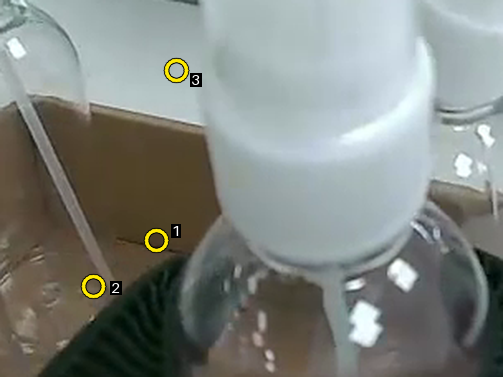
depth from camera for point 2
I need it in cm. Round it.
25 centimeters.
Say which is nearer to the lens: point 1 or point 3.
Point 1.
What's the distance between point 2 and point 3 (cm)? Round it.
15 centimeters.
